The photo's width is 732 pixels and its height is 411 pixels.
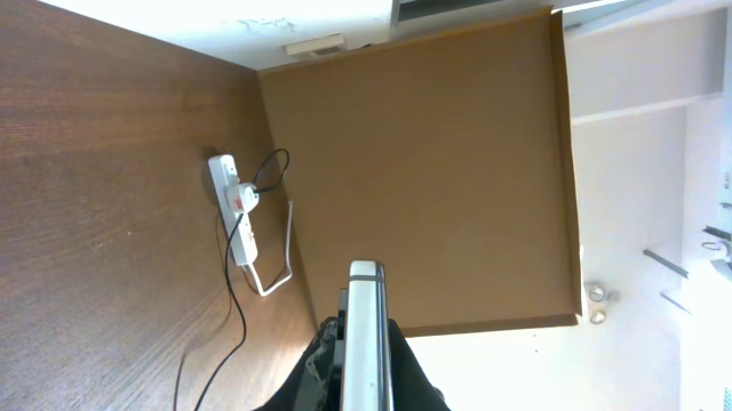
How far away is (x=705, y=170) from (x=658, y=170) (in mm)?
238

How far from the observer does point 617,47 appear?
6.840 feet

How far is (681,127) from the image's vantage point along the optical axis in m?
2.436

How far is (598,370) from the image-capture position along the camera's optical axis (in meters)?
2.928

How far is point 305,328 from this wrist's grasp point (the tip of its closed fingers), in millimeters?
1017

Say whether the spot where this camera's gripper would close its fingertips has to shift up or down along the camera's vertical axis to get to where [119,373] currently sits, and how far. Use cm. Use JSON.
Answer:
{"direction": "down", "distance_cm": 14.2}

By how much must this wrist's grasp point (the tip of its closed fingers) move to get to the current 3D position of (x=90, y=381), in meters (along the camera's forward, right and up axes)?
(0.256, -0.263, -0.134)

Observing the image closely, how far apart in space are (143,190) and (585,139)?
2719mm

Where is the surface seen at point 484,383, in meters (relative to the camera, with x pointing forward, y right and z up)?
(3.037, 0.961, -1.456)

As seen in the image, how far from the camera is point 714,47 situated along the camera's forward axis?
80.31 inches

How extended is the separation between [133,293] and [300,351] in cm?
62.3

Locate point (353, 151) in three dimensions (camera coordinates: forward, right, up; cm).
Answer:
(101.7, -3.7, 15.1)

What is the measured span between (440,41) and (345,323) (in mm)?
977

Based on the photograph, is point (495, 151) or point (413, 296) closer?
point (495, 151)

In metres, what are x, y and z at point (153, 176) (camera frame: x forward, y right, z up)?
(0.495, -0.287, 0.040)

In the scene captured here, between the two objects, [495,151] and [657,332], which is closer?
[495,151]

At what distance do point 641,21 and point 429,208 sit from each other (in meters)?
1.971

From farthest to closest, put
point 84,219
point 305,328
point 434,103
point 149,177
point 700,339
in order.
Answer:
point 700,339
point 305,328
point 434,103
point 149,177
point 84,219

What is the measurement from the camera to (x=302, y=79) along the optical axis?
98.9 centimetres

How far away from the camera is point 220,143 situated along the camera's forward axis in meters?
0.708

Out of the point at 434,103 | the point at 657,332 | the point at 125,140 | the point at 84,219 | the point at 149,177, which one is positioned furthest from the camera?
the point at 657,332

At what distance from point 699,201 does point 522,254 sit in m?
2.247

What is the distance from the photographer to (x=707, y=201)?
2.342 meters

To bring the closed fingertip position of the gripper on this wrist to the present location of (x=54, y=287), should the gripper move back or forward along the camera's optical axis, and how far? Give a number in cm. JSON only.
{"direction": "forward", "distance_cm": 23.5}

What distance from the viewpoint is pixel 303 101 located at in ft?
3.289

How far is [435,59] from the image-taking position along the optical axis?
37.16 inches

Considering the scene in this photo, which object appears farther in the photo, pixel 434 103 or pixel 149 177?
pixel 434 103
